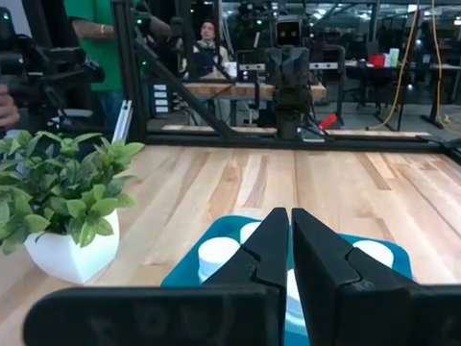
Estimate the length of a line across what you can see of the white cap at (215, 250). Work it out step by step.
Physical size: about 3.6 cm
Endpoints: (199, 266), (229, 238)
Size in pixels = sqrt((229 - 199)^2 + (266 - 238)^2) = 41 px
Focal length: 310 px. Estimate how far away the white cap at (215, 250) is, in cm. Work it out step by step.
Distance from the camera = focal length * physical size / size in pixels = 310 * 3.6 / 41 = 27.2 cm
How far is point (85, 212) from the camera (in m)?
0.267
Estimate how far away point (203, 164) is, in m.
0.642
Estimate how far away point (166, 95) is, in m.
1.775
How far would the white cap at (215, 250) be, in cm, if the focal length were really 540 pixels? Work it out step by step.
Distance from the camera = focal length * physical size / size in pixels = 540 * 3.6 / 41 = 47.4 cm
